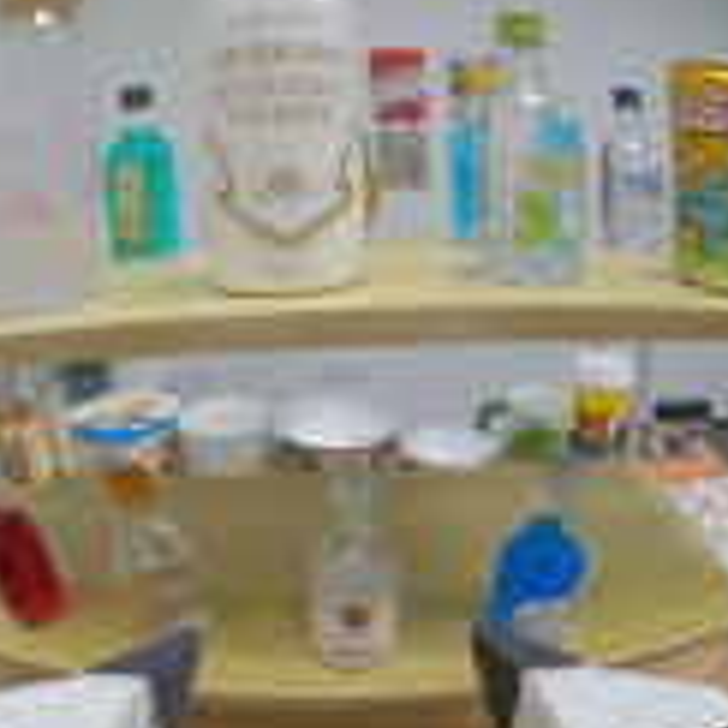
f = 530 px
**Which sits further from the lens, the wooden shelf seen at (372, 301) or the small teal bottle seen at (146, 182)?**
The small teal bottle

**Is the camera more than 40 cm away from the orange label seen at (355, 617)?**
No

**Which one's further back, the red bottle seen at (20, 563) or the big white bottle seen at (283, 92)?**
The red bottle

